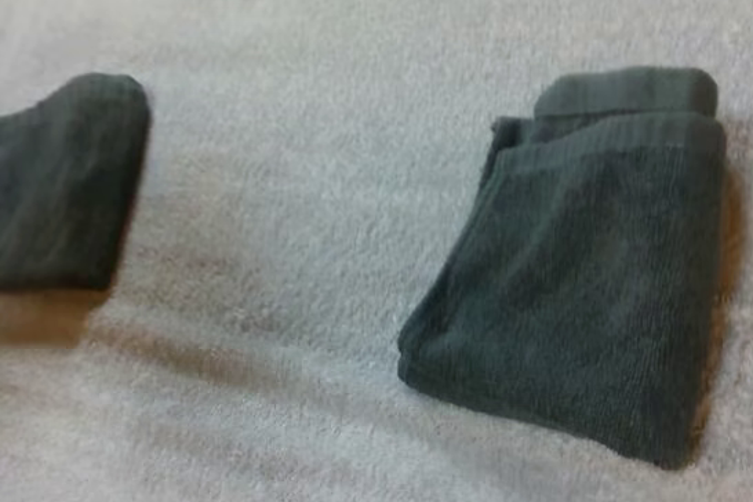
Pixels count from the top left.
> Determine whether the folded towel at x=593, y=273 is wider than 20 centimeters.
no
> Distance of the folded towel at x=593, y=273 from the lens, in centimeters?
The folded towel at x=593, y=273 sits about 32.5 centimeters away.
